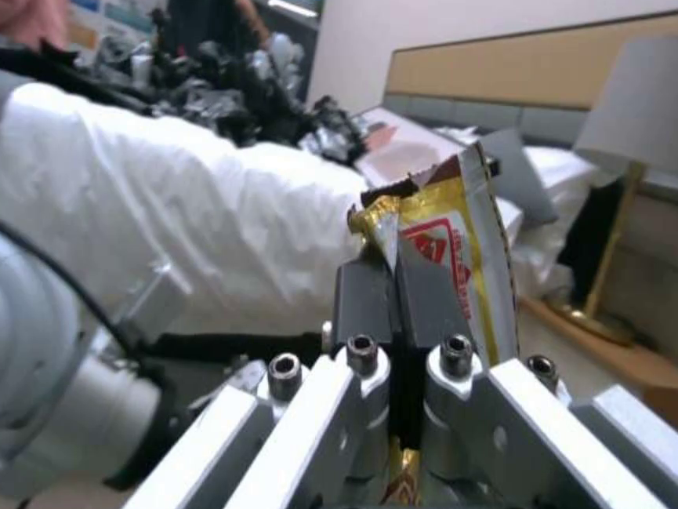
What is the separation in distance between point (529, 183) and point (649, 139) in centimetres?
28.0

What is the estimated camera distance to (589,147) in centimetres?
97.3

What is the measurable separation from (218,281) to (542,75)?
150.2cm

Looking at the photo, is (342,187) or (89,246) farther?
(342,187)

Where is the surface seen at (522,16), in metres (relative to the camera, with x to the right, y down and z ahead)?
(0.872, -0.849, 1.772)

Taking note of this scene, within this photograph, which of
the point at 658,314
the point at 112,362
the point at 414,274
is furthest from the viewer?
the point at 658,314

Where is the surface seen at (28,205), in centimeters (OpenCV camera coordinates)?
(-49.3, -5.9, 62.0)

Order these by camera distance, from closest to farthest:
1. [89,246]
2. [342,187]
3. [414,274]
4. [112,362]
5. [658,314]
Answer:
[414,274] → [112,362] → [89,246] → [342,187] → [658,314]

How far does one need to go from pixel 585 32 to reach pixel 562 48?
9.3 cm

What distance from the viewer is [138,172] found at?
66.3 cm

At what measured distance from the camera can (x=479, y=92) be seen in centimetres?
192.4

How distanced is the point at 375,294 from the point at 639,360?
1057mm

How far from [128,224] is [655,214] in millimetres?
1317

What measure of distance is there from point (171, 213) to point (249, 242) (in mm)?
141

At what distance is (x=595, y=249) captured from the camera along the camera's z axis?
1.162 metres

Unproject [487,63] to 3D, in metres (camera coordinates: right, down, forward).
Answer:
(0.746, -0.724, 1.891)

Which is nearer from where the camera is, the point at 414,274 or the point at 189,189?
the point at 414,274

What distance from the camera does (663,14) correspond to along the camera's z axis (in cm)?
118.0

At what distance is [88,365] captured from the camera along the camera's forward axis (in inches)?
11.46

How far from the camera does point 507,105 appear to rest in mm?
1728

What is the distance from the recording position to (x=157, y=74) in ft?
5.372

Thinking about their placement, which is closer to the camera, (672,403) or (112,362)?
(112,362)

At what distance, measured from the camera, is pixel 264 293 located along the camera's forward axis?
0.785 metres
